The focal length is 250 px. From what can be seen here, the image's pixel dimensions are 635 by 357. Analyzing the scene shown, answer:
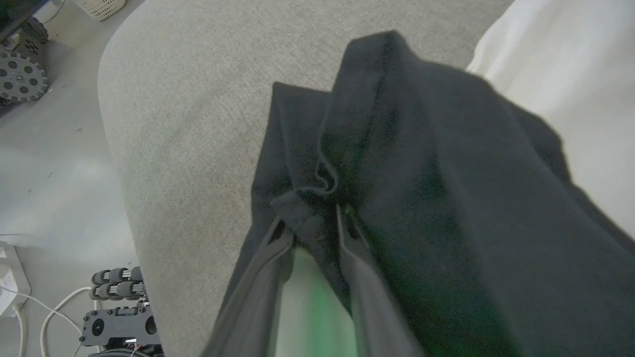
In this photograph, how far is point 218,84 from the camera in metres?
0.178

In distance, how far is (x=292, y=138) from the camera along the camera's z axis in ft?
0.371

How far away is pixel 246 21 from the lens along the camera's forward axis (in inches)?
7.53

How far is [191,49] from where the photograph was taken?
194 millimetres

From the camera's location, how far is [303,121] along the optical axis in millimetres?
117

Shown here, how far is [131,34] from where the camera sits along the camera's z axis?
0.238 meters
